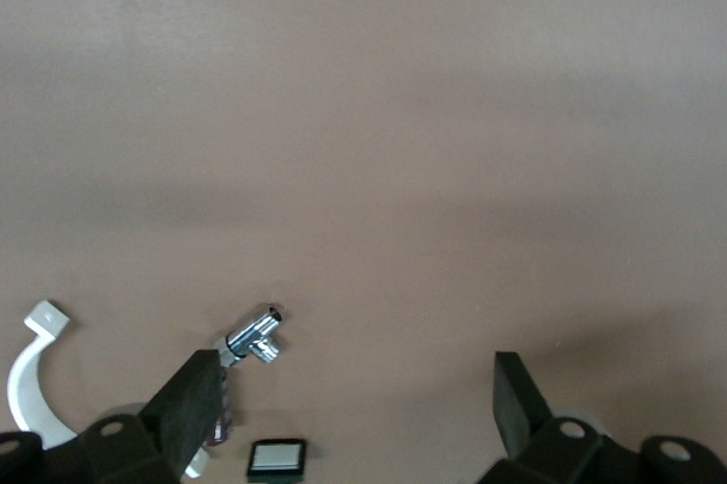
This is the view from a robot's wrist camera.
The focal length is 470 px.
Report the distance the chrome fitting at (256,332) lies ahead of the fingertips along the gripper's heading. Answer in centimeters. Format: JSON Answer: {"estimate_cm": 20.2}
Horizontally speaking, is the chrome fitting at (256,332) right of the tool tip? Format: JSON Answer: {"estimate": false}
